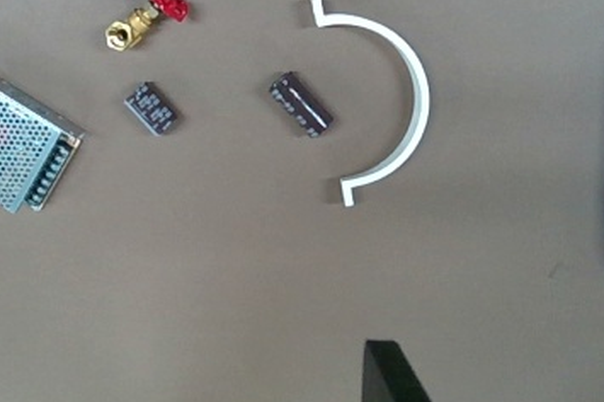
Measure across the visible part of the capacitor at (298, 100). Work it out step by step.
Physical span ≈ 6.8 cm
Endpoints: (277, 77), (326, 132)
Span in the image = sqrt((326 - 277)^2 + (132 - 77)^2) = 74 px
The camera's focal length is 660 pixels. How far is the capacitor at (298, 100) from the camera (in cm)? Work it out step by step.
Distance from the camera = focal length * physical span / span in the image = 660 * 6.8 / 74 = 60.6 cm
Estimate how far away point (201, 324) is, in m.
0.688
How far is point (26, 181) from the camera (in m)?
0.638
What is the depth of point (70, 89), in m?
0.650
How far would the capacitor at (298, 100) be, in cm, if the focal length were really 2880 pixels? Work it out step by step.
Distance from the camera = focal length * physical span / span in the image = 2880 * 6.8 / 74 = 264.6 cm
